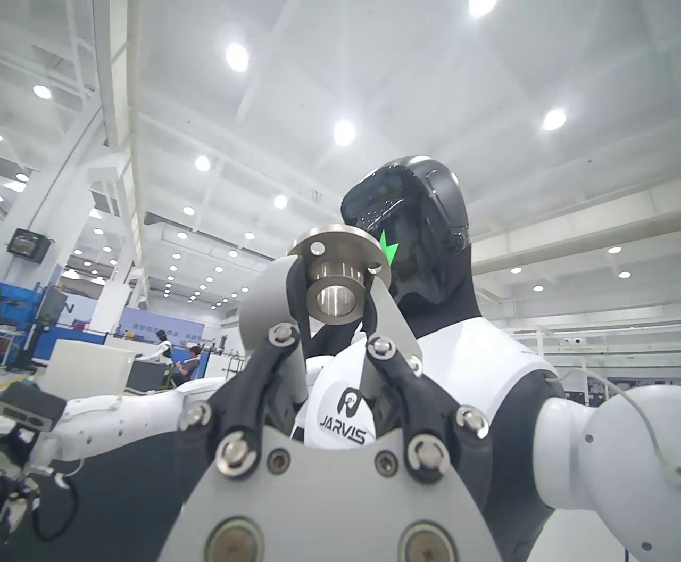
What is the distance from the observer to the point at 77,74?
356.0cm

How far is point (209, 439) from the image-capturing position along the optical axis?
0.222ft

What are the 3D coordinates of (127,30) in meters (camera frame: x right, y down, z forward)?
(-3.047, -3.778, 3.323)

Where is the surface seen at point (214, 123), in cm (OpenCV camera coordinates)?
(-215.1, -293.4, 448.9)

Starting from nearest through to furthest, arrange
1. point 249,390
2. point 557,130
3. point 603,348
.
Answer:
point 249,390, point 557,130, point 603,348

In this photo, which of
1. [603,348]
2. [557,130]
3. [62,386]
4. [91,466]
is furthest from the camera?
[603,348]

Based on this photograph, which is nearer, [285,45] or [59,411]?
[59,411]

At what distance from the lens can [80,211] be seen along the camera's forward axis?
193.21 inches

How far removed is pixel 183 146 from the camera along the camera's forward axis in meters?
4.922

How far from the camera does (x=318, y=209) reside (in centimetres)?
591.1

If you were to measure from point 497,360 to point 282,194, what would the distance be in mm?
5950

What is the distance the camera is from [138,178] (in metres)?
5.736

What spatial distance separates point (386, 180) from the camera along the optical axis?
351 millimetres

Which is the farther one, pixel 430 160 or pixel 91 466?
pixel 91 466

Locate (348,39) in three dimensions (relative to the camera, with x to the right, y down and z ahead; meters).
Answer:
(0.220, -3.402, 3.342)

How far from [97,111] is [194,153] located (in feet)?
5.605

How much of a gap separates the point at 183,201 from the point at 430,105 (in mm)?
5843

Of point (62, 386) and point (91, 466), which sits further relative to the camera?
point (62, 386)

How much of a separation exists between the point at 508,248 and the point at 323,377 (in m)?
6.942

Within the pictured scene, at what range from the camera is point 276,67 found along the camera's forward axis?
3732mm

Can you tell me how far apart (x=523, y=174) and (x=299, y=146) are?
4.249m

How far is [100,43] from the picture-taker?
10.224ft

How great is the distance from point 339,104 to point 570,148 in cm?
397.1
